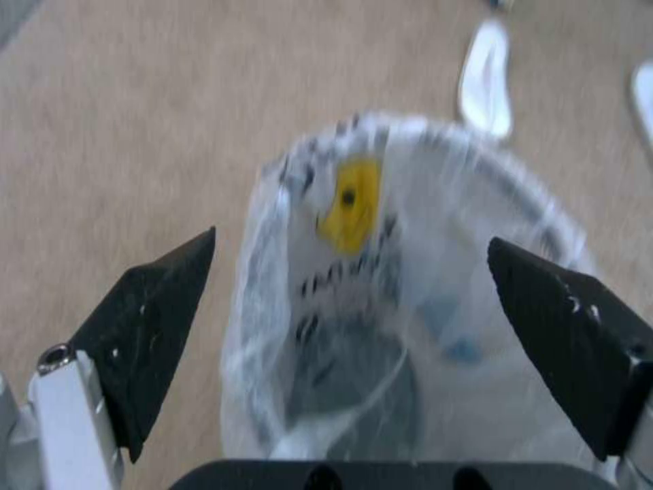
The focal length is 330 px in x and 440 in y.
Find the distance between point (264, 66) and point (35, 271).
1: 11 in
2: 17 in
2
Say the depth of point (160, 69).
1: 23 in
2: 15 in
1
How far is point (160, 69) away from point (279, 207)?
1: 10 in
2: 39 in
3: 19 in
3
